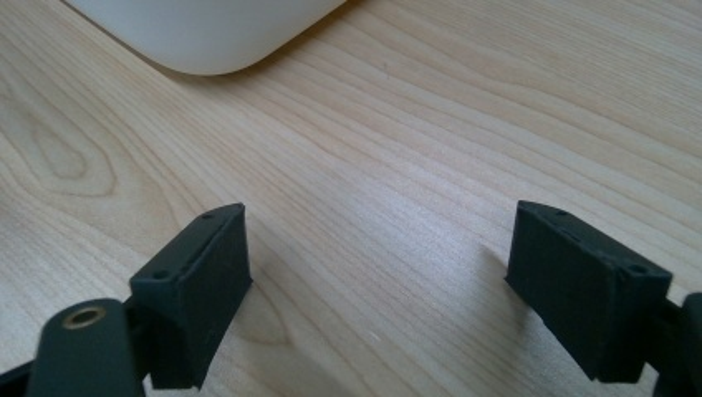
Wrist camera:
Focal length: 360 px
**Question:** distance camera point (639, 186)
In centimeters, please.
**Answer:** 11.9cm

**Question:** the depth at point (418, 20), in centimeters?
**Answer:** 16.0cm

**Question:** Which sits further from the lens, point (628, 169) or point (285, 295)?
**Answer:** Point (628, 169)

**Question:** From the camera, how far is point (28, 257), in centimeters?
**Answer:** 10.5cm

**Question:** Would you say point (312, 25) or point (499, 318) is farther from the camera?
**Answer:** Point (312, 25)

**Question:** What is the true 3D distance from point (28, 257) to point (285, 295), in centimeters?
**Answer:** 7.7cm

